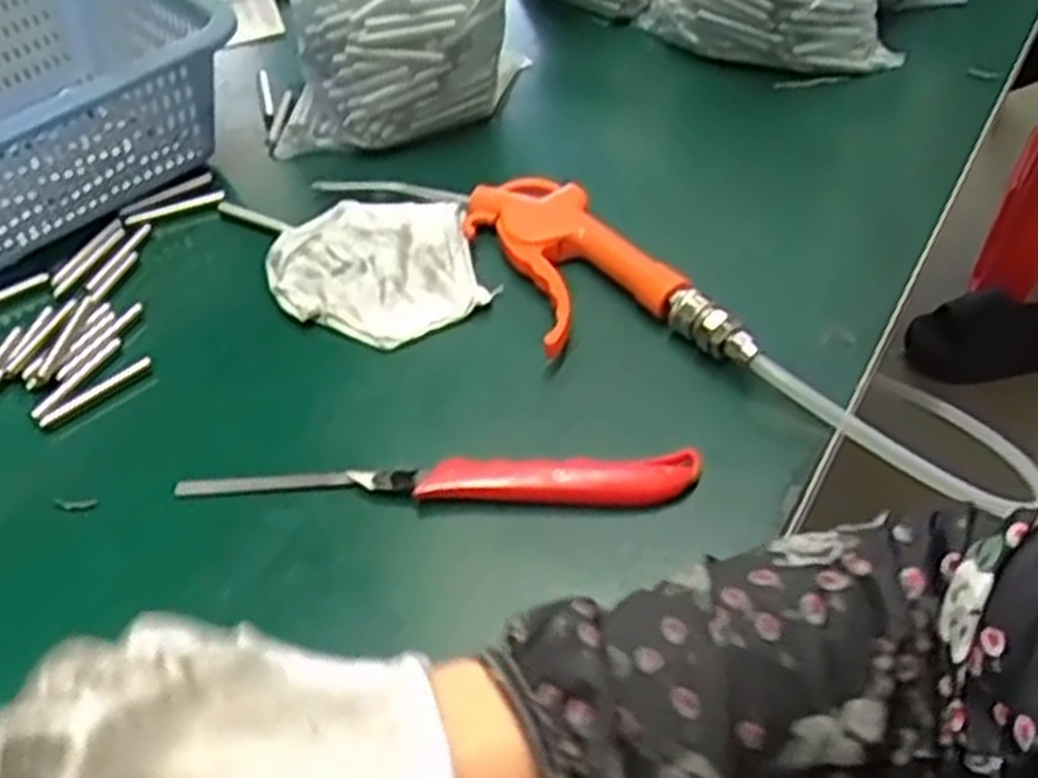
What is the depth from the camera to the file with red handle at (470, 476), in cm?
43.4
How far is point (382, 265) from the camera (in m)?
0.527
